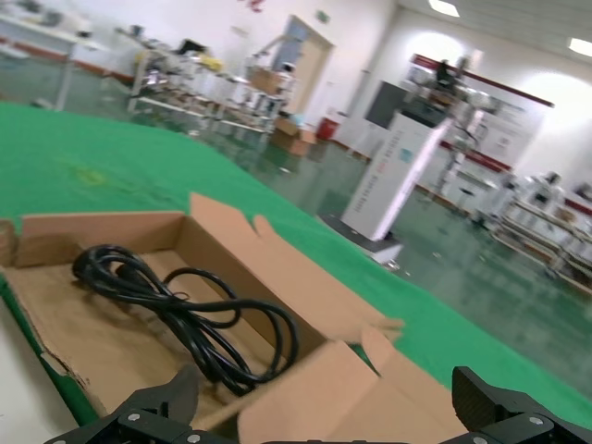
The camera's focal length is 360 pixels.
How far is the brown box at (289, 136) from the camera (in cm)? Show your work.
Physical size ≈ 58.3 cm
Edge pixels: (275, 129), (309, 146)
Apparent size = √((309 − 275)² + (146 − 129)²) = 38 px
Depth = focal length × physical size ÷ apparent size = 360 × 58.3 ÷ 38 = 552.3 cm
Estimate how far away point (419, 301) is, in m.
0.656
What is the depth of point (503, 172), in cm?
559.3
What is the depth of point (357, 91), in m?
6.432
